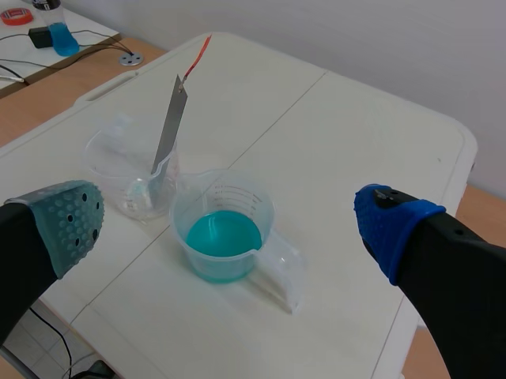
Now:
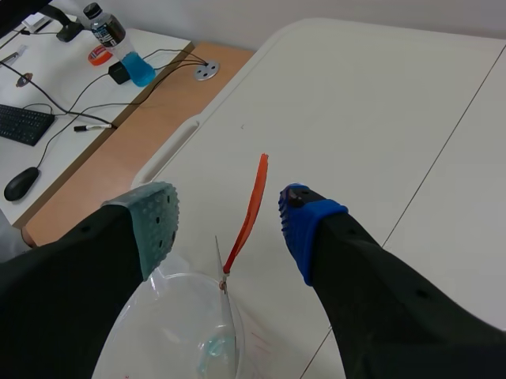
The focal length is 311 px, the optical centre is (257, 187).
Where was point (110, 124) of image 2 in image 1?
[22, 79]
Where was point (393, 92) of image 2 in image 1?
[267, 82]
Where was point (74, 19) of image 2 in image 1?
out of view
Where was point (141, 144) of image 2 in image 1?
[57, 102]
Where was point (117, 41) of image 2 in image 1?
[50, 7]
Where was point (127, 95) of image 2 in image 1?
[45, 60]
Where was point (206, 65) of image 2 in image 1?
[132, 54]
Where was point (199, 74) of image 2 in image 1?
[124, 60]
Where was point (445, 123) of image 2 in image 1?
[291, 101]
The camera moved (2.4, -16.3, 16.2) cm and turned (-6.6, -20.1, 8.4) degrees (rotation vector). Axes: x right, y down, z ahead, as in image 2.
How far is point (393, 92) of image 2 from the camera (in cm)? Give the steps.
Same point in image 1: (267, 82)
Lens distortion: small
Without the rotation = (267, 82) rotated by (6.6, 20.1, -8.4) degrees = (364, 22)
Parallax in y = 22 − 92 = -70 px
Pixels from centre = 22 − 187 = -165 px
Depth = (focal length × move down − pixels from centre × move ahead) ÷ parallax = (311 × (-16.3) − (-165) × 16.2) ÷ (-70) = (-5069.3 − (-2673)) ÷ (-70) = -2396.3 ÷ (-70) = 34.2 cm
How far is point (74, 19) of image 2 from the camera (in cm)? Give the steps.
Same point in image 1: out of view, so can't triangulate
Depth ≈ 129.2 cm
